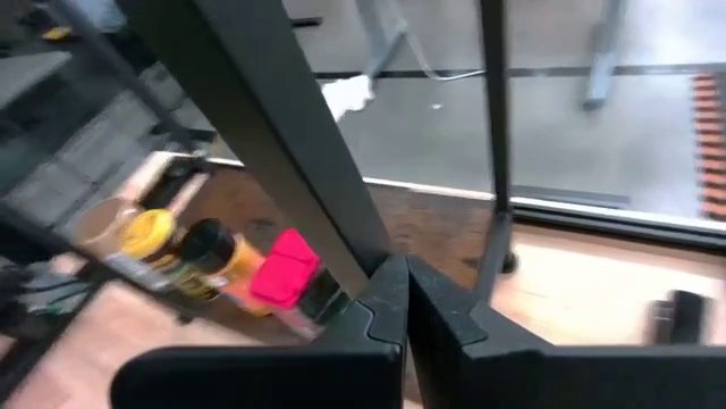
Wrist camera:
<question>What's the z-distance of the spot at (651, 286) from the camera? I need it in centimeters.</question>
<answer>~38.7 centimeters</answer>
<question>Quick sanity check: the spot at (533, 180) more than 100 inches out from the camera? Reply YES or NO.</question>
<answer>NO</answer>
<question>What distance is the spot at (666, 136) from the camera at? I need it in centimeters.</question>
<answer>~141.6 centimeters</answer>
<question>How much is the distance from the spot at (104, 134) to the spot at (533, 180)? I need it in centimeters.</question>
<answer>~299.2 centimeters</answer>
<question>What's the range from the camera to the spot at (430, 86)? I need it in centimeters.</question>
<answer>~206.2 centimeters</answer>
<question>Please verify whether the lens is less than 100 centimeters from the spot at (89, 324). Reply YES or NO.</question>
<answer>YES</answer>
